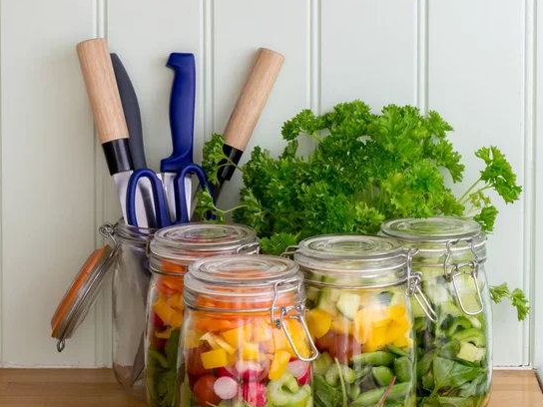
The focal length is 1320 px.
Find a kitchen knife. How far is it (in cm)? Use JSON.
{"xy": [109, 117], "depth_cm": 118.8}
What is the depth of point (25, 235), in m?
1.25
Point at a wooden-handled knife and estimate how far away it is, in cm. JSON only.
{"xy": [249, 112], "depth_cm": 120.5}
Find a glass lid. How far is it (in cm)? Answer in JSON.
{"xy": [243, 276], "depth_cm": 99.7}
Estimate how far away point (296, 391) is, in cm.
100.5
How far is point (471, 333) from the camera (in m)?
1.10
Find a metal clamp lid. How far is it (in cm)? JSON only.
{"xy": [84, 289], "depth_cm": 117.3}
